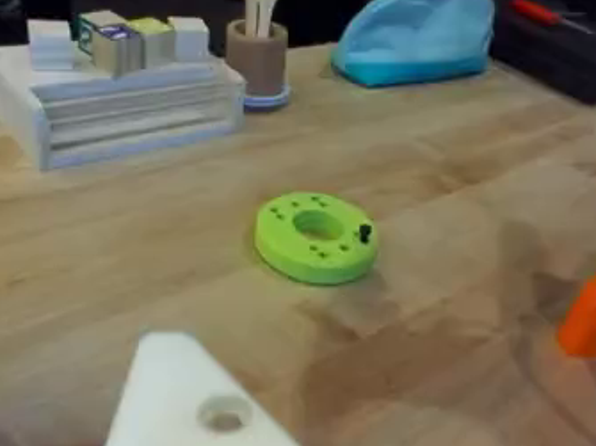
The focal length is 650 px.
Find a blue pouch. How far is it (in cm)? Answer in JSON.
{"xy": [418, 34], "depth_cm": 73.7}
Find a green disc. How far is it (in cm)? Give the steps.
Position in the image: (315, 231)
Edge pixels: (255, 238), (378, 238)
Apparent span = 378 - 255 = 123 px
Physical span ≈ 8.7 cm
Distance = focal length · physical span / apparent span = 650 · 8.7 / 123 = 46.0 cm
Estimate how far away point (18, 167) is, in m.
0.488
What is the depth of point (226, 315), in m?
0.401
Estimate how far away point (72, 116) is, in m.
0.498
